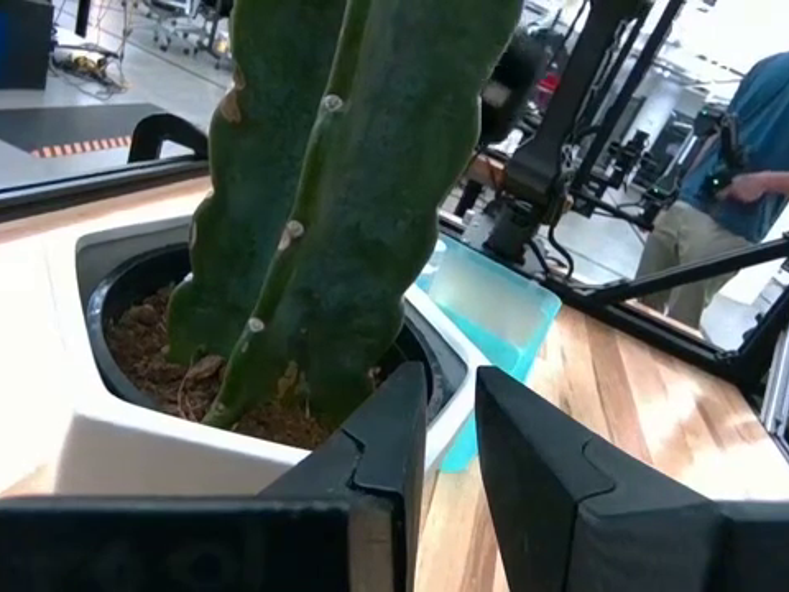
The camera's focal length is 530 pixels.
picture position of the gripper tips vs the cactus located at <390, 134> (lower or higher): Lower.
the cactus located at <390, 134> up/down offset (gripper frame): Up by 4.9 cm.
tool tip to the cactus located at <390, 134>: 6.8 cm.
